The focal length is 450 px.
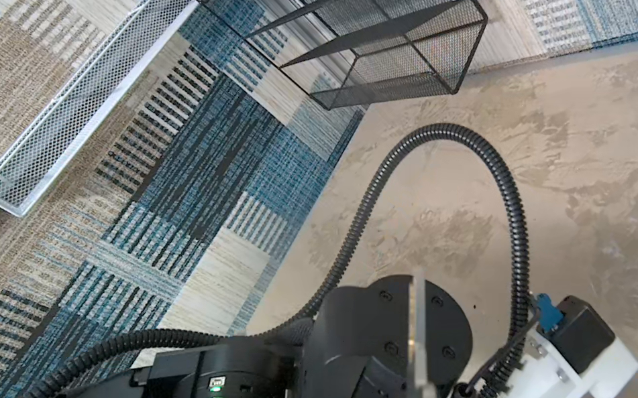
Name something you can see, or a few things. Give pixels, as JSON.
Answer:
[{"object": "key", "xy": [418, 327]}]

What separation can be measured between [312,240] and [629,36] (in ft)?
1.83

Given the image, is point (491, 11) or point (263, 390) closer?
point (263, 390)

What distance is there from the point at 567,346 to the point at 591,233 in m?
0.21

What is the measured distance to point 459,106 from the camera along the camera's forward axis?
2.224 ft

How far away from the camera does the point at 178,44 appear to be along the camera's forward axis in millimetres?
820

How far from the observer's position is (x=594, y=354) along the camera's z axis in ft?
0.73

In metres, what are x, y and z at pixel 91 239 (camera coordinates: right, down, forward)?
(-0.331, 0.057, 0.777)

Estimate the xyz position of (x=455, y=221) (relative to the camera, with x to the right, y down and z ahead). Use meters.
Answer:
(0.175, 0.027, 0.550)

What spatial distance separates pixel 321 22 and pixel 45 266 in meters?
0.56

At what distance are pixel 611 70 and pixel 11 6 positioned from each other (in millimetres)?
791

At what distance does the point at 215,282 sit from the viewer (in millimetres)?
866

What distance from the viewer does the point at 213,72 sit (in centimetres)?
84.9

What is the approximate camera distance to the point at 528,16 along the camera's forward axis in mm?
568

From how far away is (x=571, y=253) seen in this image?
401 mm

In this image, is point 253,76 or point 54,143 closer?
point 54,143

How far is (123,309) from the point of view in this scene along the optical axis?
0.80 metres

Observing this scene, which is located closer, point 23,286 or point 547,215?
point 547,215
